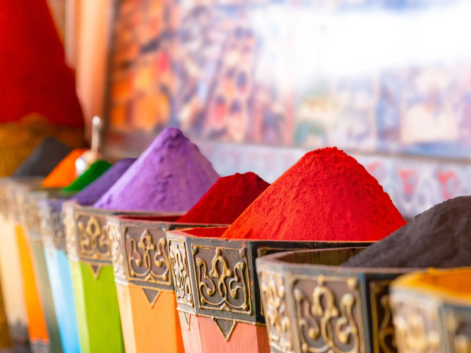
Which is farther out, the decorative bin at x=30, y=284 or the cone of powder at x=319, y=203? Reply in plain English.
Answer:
Farther: the decorative bin
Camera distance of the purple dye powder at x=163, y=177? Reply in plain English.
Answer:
Roughly 225 centimeters.
